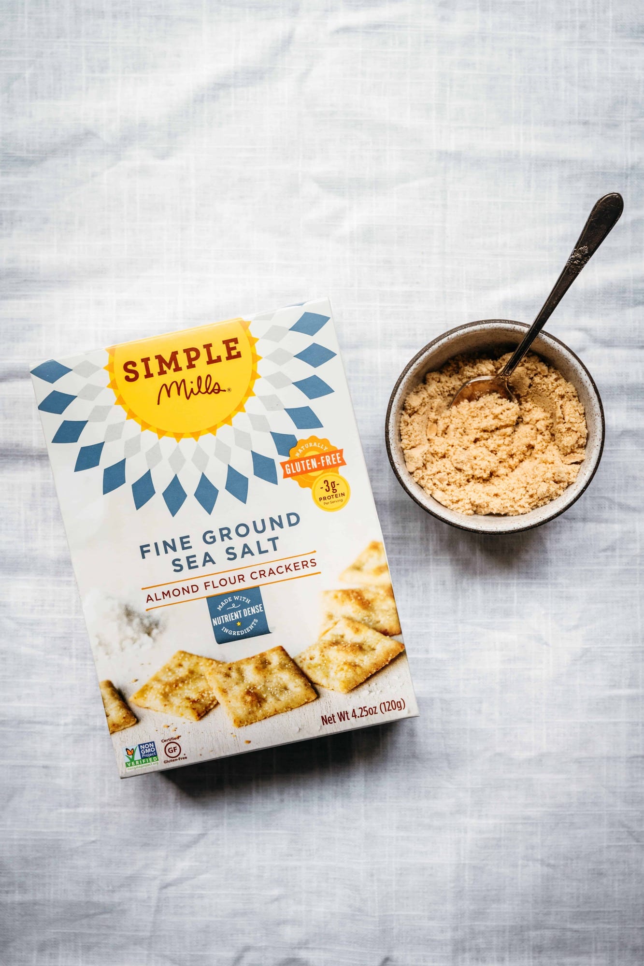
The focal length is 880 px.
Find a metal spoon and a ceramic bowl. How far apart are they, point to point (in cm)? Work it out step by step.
Metal spoon: at (560, 288), depth ≈ 39.3 cm
Ceramic bowl: at (495, 342), depth ≈ 42.6 cm
Offset across the image ≈ 2.9 cm
Depth offset = 42.6 - 39.3 = 3.3 cm
Distance = √(offset across the image² + depth offset²) = √(2.9² + 3.3²) = 4.4 cm
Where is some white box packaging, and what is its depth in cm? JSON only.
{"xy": [225, 539], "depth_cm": 40.2}
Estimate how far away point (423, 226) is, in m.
0.45
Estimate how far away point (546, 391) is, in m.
0.42
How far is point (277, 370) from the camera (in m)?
0.40
